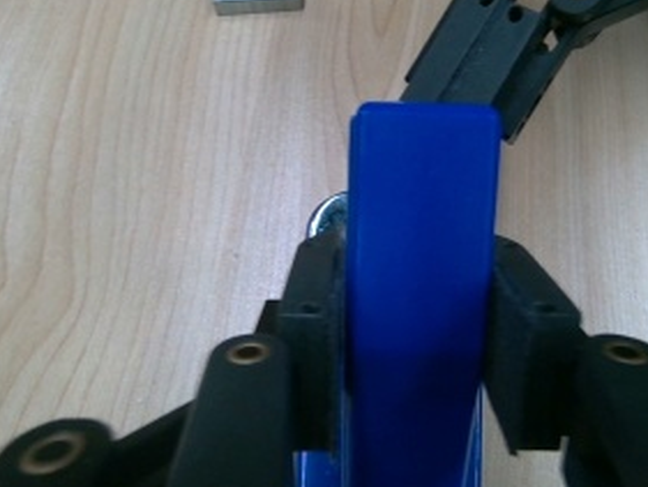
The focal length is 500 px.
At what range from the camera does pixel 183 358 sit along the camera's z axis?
16.3 centimetres

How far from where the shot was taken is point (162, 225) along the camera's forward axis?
0.180m

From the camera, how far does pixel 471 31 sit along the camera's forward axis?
3.74 inches

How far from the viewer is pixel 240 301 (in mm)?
169

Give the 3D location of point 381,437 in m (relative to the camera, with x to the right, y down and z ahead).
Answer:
(0.009, 0.031, 0.079)

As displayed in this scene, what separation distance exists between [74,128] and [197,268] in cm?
7.7

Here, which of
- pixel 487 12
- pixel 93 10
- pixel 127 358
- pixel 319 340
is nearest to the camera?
pixel 319 340

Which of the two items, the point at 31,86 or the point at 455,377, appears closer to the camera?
the point at 455,377

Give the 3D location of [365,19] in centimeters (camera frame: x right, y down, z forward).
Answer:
(1.7, -9.3, 20.7)

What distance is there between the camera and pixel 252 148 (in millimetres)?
189

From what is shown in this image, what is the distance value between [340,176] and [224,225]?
45 millimetres

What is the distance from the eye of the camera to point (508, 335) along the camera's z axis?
6.9 cm

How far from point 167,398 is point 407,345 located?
0.358ft

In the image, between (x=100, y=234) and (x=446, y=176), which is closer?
(x=446, y=176)

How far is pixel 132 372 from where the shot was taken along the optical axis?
16.2 cm

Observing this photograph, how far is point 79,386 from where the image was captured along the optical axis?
6.36 inches

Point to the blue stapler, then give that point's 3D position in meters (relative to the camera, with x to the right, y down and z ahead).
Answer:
(423, 255), at (0.015, 0.002, 0.073)

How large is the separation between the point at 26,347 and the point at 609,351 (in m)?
0.171
